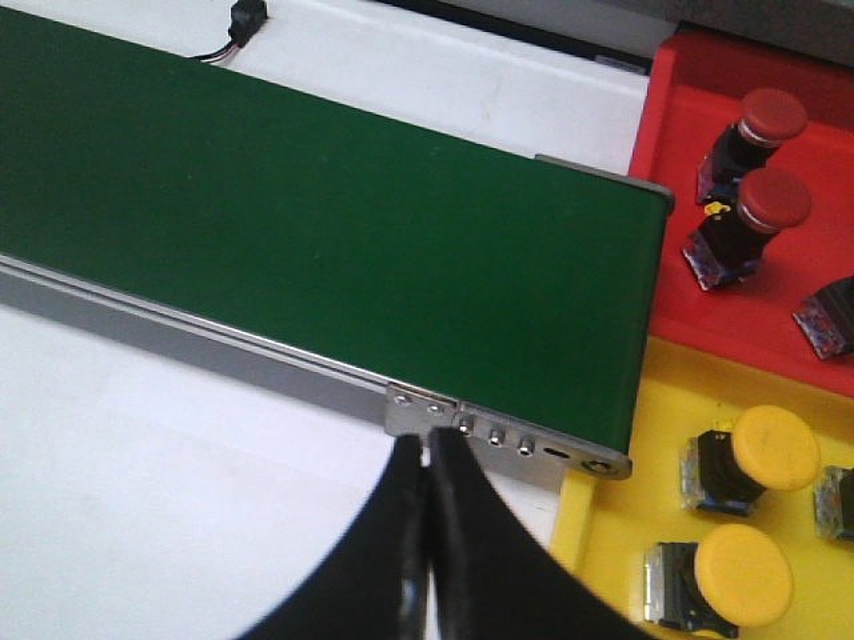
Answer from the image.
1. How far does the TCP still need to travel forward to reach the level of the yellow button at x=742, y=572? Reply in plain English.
The along-axis distance from the fingertips to the yellow button at x=742, y=572 works out to 0.109 metres.
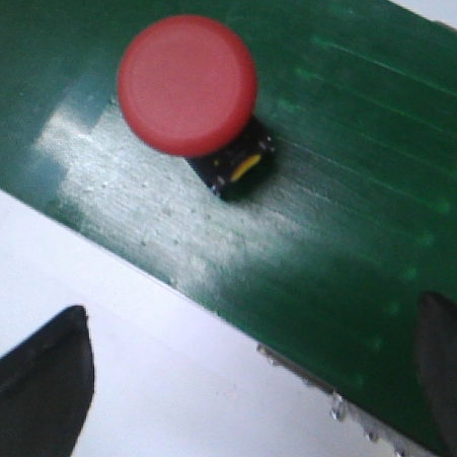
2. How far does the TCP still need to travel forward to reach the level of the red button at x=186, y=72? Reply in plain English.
The along-axis distance from the fingertips to the red button at x=186, y=72 works out to 0.048 metres.
